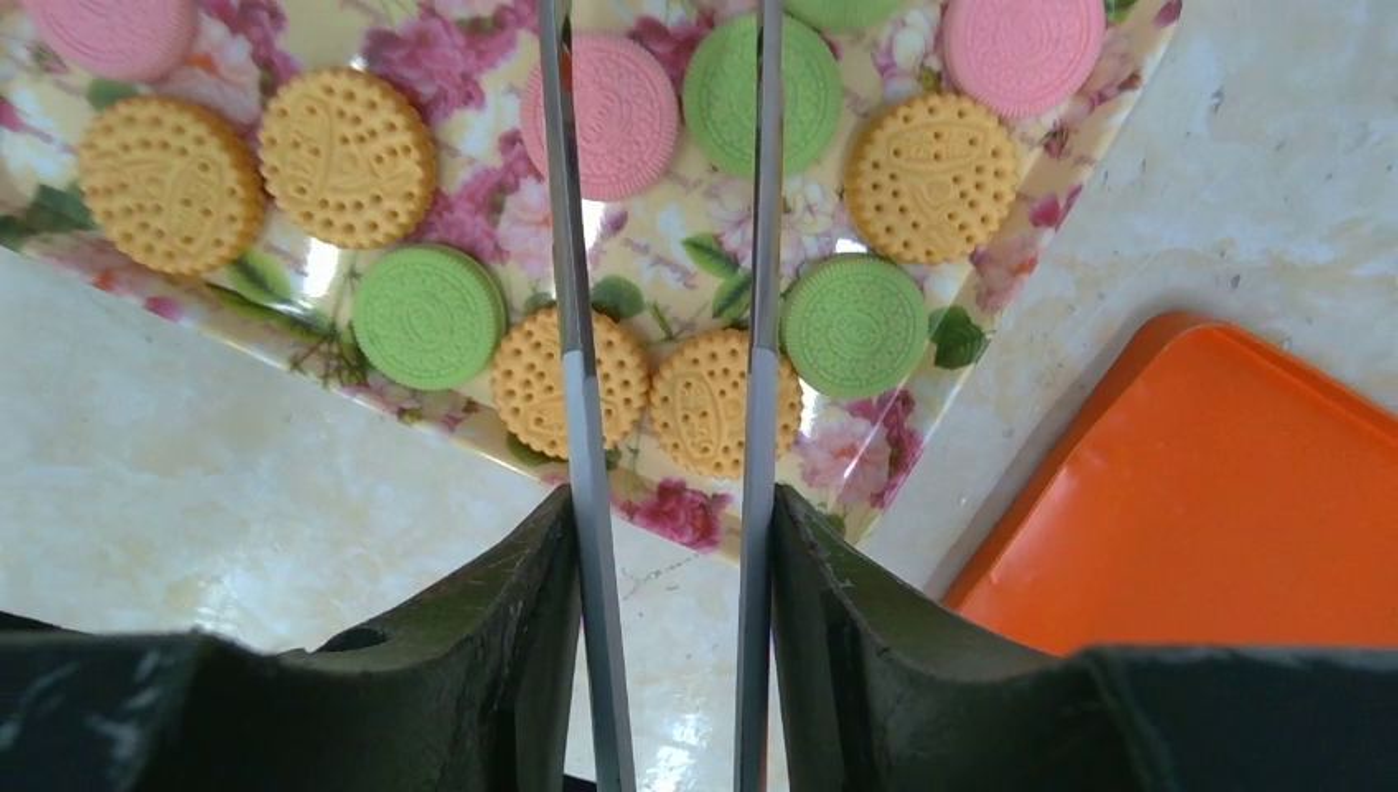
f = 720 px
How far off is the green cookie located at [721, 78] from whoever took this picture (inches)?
The green cookie located at [721, 78] appears at a camera distance of 7.7 inches.

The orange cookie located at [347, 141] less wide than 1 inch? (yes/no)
no

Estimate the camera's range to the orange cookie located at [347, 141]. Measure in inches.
From where the picture was taken, the orange cookie located at [347, 141] is about 7.7 inches away.

